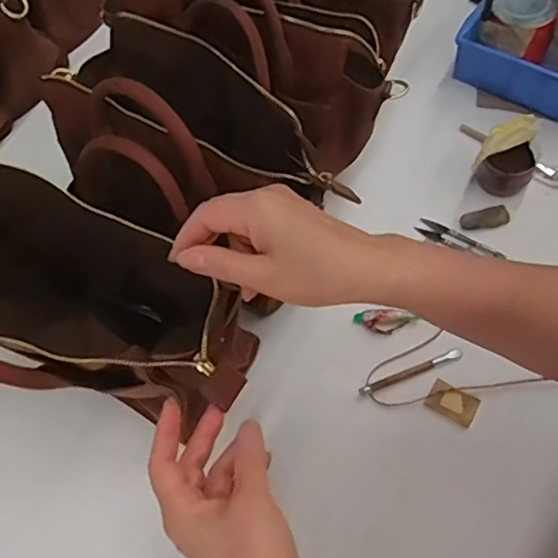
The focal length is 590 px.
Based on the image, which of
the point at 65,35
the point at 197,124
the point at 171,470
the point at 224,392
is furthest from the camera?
the point at 65,35

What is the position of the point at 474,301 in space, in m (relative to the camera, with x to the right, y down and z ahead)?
(0.120, 0.014, 0.359)

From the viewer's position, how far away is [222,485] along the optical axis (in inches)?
15.69

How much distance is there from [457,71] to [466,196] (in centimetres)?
18.1

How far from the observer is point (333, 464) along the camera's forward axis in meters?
0.556

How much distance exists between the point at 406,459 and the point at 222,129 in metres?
0.355

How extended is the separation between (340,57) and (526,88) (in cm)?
29.6

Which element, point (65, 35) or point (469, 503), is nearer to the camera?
point (469, 503)

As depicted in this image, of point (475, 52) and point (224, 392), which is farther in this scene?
point (475, 52)

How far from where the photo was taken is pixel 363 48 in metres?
0.565

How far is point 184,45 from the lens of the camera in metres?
0.562

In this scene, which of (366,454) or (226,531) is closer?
(226,531)

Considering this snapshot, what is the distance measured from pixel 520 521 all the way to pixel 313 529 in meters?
0.184

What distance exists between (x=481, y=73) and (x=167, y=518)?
25.43 inches

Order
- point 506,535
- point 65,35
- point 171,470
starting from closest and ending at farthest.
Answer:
point 171,470 → point 506,535 → point 65,35

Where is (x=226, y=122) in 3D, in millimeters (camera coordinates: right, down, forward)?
(-48, -144, 556)

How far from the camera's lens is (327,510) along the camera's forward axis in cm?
54.2

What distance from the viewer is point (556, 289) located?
1.207ft

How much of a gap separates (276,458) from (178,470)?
195mm

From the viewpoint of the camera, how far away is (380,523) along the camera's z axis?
535 millimetres

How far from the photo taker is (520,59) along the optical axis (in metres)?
0.709

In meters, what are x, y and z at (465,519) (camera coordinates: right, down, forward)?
(0.168, 0.217, 0.523)

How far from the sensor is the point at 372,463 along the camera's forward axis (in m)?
0.553
